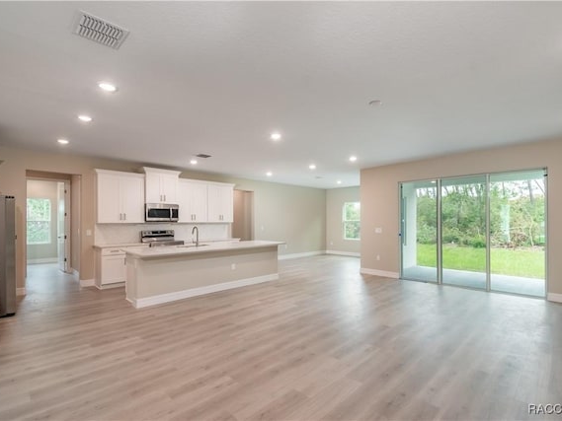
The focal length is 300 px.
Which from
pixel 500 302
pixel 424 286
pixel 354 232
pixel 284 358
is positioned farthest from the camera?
pixel 354 232

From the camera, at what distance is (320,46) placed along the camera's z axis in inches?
87.7

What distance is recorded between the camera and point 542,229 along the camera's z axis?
5.07 m

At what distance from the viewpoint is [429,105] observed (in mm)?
3334

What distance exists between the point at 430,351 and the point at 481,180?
404 centimetres

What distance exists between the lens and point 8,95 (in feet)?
10.2

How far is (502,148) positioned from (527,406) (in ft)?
15.1

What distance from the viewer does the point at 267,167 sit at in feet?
23.9

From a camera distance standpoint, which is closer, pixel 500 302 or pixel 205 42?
pixel 205 42

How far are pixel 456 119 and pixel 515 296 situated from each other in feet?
11.4

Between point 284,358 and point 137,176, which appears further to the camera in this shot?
point 137,176

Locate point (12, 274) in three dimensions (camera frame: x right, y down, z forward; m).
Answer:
(-3.90, 0.93, 4.42)

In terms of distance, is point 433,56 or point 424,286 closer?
point 433,56

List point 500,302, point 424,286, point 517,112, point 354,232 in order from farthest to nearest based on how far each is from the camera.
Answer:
point 354,232
point 424,286
point 500,302
point 517,112

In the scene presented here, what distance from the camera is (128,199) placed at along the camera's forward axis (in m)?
6.41

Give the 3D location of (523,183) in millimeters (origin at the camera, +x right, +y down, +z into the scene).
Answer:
(4352, -479, 5309)

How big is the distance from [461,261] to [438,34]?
17.0 feet

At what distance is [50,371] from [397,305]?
4.35 meters

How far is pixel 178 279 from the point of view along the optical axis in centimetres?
507

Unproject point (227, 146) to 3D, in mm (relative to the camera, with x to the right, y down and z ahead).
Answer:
(-929, -1123, 5256)

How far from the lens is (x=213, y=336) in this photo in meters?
3.46

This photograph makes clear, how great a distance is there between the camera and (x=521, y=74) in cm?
263

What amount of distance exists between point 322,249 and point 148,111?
29.9ft
